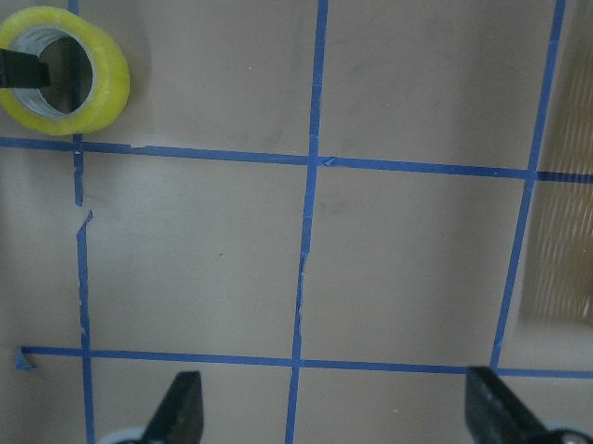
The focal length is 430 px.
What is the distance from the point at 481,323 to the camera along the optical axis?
508 mm

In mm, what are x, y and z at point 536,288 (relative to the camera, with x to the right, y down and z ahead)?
(277, 77, 499)

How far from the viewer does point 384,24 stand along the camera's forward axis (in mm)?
430

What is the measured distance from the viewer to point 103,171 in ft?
1.50

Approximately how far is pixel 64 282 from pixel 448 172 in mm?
439

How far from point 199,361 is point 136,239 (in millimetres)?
162

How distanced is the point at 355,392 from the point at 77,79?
1.526ft

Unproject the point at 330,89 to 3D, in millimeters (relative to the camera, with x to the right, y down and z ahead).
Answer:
(34, -136, 443)

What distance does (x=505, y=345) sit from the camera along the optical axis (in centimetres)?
51.5

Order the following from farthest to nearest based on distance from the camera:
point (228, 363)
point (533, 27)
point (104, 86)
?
point (228, 363), point (533, 27), point (104, 86)

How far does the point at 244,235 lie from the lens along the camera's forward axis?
0.48 metres

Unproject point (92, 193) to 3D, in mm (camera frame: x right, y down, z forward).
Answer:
(-217, -30, 464)

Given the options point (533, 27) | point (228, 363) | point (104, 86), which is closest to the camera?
point (104, 86)

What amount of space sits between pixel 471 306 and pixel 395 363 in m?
0.11

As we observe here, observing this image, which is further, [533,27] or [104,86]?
[533,27]

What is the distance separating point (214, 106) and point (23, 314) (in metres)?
0.32

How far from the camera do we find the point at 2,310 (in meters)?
0.49

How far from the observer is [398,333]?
50.9cm

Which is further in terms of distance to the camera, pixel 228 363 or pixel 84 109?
pixel 228 363

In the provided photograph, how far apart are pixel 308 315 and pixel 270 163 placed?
18.0 centimetres

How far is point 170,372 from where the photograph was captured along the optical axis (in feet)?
1.69

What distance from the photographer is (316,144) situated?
0.46 meters

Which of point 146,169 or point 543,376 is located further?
point 543,376
